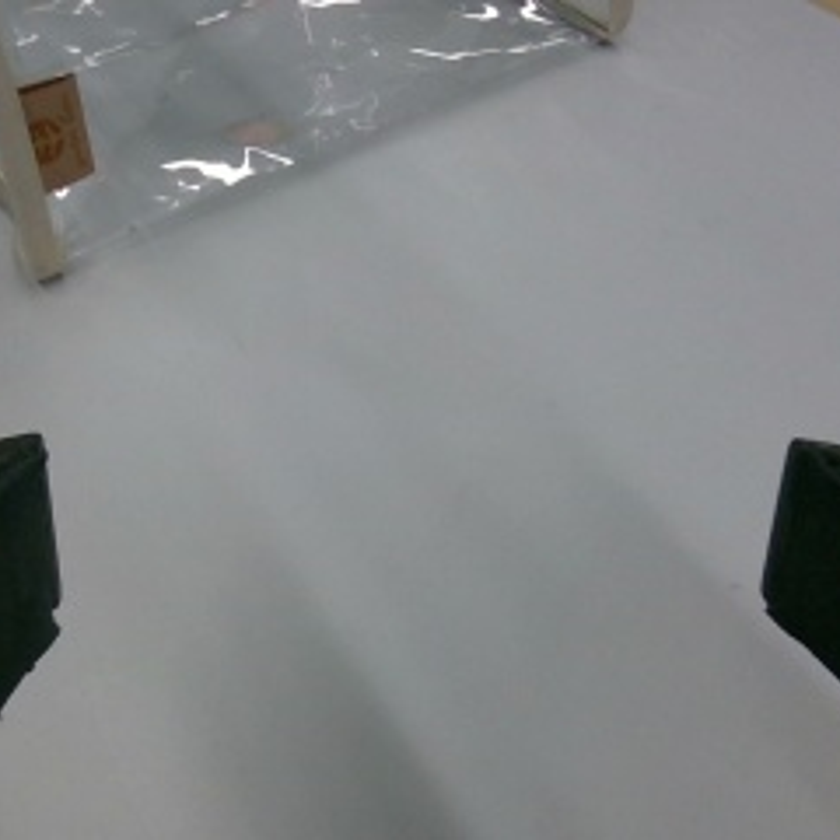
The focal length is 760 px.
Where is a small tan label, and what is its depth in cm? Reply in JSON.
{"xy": [50, 96], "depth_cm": 20.1}
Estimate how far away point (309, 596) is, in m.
0.185
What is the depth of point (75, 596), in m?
0.186
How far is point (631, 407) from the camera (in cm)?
21.5
